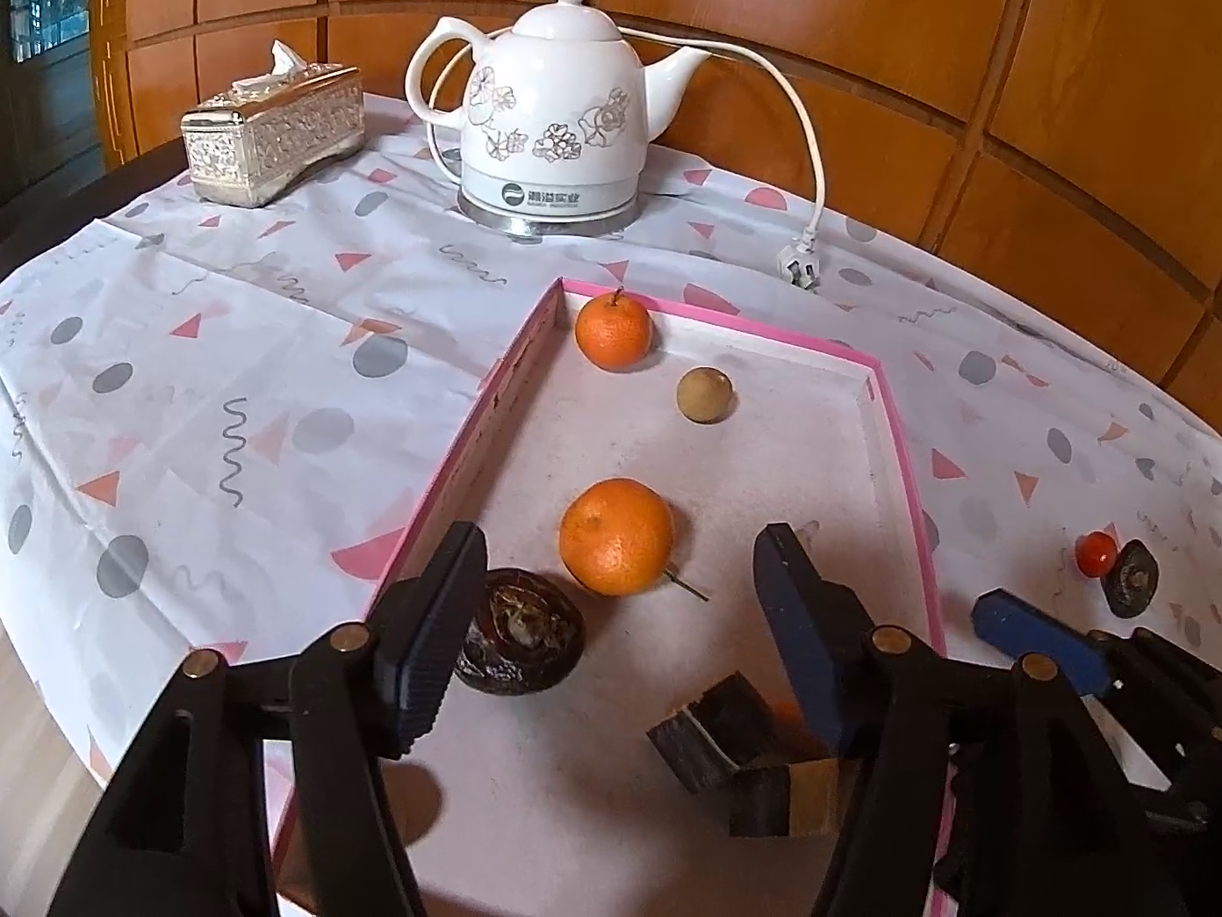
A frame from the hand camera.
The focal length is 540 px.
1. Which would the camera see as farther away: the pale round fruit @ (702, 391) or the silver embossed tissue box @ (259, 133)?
silver embossed tissue box
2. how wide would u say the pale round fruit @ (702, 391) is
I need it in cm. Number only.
3
